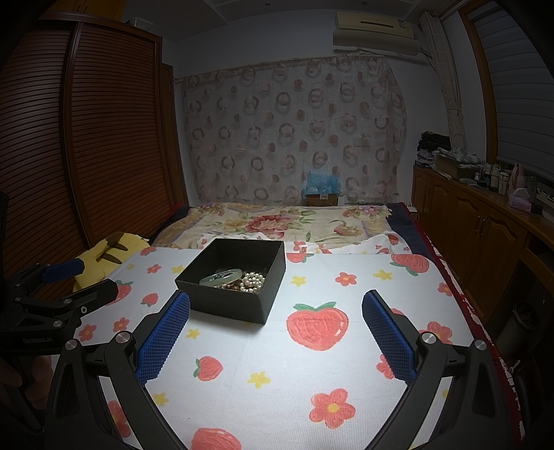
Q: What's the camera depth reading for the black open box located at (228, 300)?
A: 254 millimetres
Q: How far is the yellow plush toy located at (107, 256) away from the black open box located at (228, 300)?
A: 654 millimetres
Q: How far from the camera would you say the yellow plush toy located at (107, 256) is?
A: 596 millimetres
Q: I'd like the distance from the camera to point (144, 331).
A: 64 millimetres
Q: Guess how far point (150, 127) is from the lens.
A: 1042 millimetres
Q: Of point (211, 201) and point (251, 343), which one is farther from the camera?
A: point (211, 201)
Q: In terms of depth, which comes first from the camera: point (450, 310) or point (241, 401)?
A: point (241, 401)
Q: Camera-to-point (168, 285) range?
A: 351 millimetres
